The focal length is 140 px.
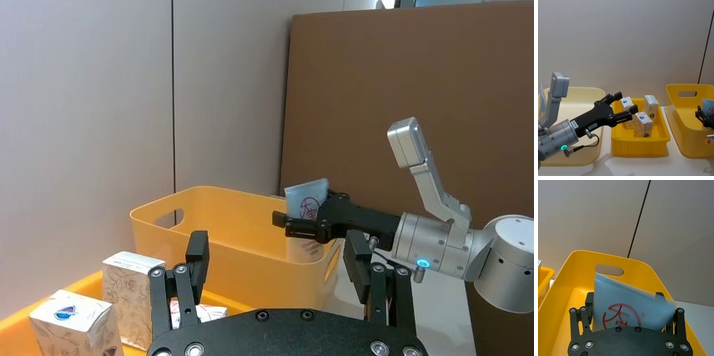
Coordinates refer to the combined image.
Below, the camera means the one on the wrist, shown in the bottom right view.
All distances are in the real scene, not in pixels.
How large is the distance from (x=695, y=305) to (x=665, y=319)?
42.3cm

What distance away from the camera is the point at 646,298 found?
0.130 meters

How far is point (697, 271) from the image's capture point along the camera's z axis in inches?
17.31

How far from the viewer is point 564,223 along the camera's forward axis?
0.346 metres

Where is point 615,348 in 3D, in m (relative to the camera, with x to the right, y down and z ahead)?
(-0.007, 0.058, 0.102)

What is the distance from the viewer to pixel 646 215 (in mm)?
357

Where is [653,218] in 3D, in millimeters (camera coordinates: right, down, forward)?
(67, -122, 362)

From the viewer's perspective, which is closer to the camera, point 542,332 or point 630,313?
point 630,313

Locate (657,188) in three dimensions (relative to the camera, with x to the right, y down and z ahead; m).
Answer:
(0.071, -0.181, 0.332)

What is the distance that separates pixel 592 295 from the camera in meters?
0.157

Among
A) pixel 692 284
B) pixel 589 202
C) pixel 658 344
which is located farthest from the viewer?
pixel 692 284

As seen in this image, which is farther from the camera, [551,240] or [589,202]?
[551,240]

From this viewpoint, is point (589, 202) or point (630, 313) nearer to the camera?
point (630, 313)

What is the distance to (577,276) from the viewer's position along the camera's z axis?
380 millimetres

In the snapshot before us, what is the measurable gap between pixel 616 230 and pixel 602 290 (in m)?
0.256

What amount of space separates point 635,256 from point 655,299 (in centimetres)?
28.2

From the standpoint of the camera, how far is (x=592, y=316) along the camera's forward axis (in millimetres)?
146

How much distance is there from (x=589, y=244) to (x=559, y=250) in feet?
0.270

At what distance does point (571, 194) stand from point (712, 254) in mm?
401

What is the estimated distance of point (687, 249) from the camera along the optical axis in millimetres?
406

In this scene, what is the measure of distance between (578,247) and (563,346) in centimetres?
23.3

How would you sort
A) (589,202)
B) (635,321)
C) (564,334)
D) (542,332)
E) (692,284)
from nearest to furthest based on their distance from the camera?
(635,321) < (542,332) < (564,334) < (589,202) < (692,284)

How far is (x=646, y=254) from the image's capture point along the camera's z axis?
40.3 centimetres
